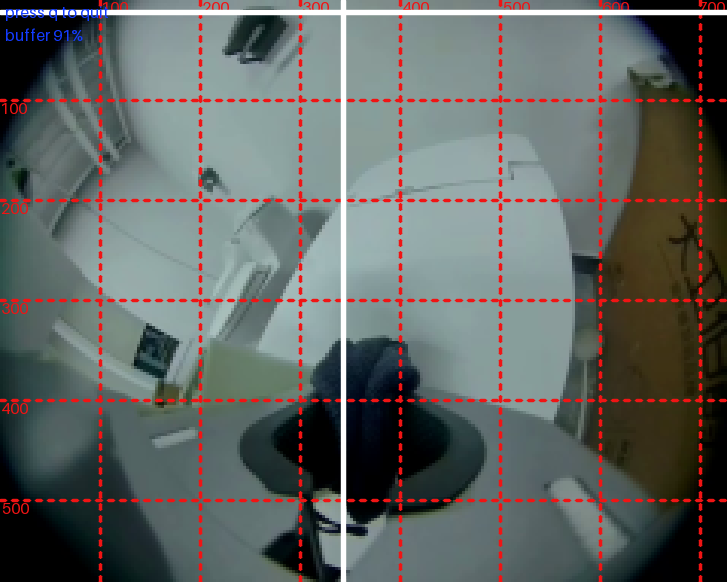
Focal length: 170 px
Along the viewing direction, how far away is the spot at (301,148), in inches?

21.5 in

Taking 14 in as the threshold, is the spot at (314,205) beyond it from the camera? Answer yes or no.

Yes

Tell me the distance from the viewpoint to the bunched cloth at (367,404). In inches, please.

3.1 in

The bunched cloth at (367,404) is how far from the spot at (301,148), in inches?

33.3 in

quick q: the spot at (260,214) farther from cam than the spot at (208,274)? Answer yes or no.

No

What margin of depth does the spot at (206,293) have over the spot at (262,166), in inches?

42.9 in

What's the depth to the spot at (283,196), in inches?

34.1 in

